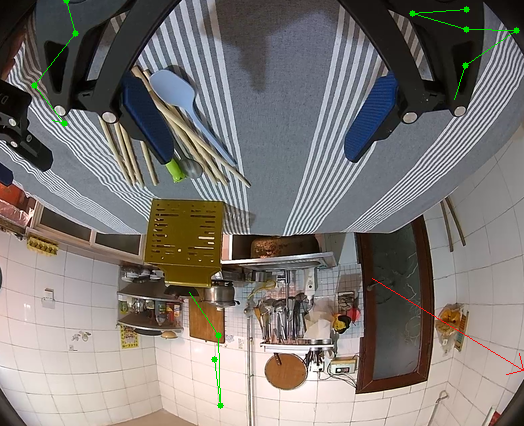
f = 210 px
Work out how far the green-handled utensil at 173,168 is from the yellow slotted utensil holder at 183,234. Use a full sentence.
The yellow slotted utensil holder at 183,234 lies at a distance from the green-handled utensil at 173,168 of about 147mm.
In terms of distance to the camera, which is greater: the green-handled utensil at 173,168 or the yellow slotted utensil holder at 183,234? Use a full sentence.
As for the green-handled utensil at 173,168 and the yellow slotted utensil holder at 183,234, the farther away is the yellow slotted utensil holder.
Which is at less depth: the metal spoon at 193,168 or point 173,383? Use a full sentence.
Depth-wise, of the metal spoon at 193,168 and point 173,383, the nearer is the metal spoon at 193,168.
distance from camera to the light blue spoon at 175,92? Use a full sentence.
The distance from the camera to the light blue spoon at 175,92 comes out to 161mm.
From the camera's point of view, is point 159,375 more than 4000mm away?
no
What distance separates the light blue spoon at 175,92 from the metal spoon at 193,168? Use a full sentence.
The real-world distance between the light blue spoon at 175,92 and the metal spoon at 193,168 is approximately 124mm.
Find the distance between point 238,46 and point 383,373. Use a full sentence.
The vector from point 238,46 to point 383,373 has a length of 1977mm.
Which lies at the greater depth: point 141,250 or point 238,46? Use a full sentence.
Of point 141,250 and point 238,46, the more distant from the viewpoint is point 141,250.
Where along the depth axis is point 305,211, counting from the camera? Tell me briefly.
The distance between the lens and point 305,211 is 445mm.
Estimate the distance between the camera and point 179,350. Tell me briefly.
Point 179,350 appears at a camera distance of 1800mm.
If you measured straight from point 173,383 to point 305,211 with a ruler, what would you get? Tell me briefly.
Measured point to point, point 173,383 and point 305,211 are 2619mm apart.
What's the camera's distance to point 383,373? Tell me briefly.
Point 383,373 is at a depth of 1069mm.
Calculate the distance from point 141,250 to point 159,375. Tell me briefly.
Taking depth into account, point 141,250 and point 159,375 are 1755mm apart.
